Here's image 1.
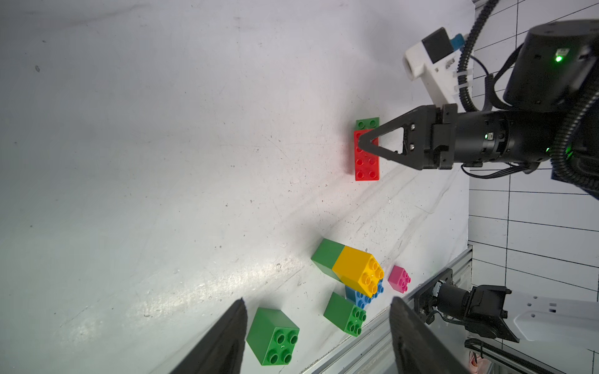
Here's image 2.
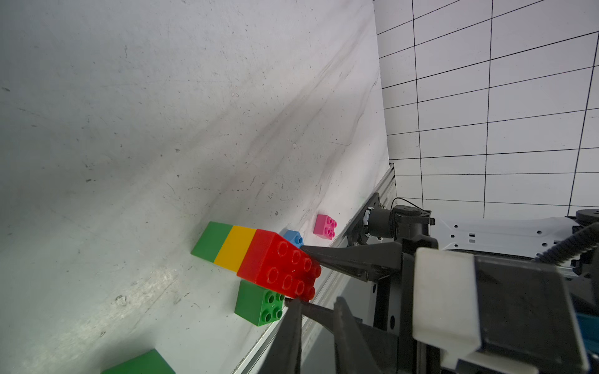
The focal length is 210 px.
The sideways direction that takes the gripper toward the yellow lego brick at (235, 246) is left.
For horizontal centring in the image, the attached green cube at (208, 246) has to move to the right.
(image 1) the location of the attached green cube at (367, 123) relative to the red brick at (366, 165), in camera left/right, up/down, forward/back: 4 mm to the right, 56 mm up and 6 mm forward
